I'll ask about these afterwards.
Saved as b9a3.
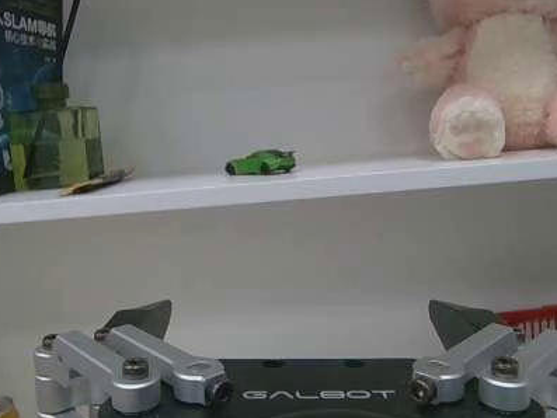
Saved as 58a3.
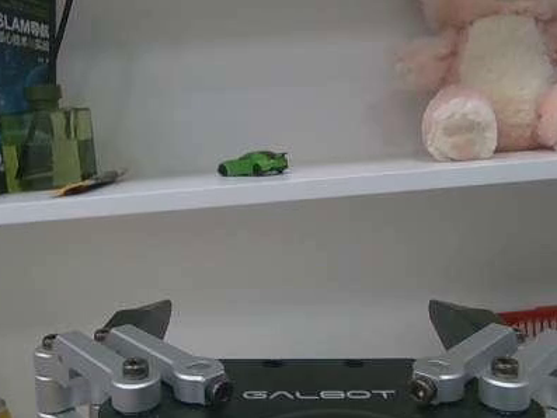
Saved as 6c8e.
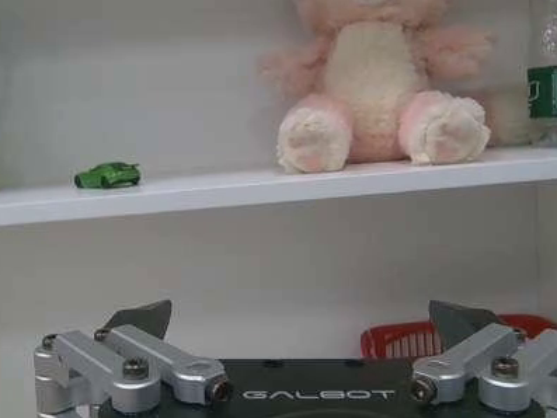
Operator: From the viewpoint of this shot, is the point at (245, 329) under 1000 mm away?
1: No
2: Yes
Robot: 2
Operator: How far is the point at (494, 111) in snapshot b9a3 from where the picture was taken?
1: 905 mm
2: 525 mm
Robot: 2
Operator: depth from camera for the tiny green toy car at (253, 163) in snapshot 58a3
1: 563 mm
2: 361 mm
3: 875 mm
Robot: 1
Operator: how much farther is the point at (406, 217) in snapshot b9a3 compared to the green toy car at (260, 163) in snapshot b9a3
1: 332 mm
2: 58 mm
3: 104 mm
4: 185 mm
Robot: 4
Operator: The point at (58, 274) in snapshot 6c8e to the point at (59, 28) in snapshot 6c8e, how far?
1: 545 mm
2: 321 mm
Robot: 2
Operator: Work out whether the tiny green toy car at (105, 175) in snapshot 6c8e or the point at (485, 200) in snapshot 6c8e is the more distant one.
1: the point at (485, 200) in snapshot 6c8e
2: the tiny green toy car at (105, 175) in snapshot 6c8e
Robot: 1
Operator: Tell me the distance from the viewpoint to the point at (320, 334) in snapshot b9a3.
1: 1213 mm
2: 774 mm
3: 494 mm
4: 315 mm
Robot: 2
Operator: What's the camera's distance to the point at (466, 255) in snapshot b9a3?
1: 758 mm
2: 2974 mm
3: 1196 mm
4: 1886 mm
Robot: 1
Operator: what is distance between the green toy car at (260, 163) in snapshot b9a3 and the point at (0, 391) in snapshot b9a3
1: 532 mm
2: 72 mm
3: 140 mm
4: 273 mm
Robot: 1
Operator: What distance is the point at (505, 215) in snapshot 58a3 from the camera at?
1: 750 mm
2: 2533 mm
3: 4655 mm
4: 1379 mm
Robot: 1
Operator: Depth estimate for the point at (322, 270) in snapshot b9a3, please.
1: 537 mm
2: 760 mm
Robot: 2
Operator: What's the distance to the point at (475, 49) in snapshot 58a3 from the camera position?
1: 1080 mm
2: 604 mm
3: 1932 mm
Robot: 2
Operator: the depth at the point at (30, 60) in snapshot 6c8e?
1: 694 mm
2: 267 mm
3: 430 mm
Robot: 1
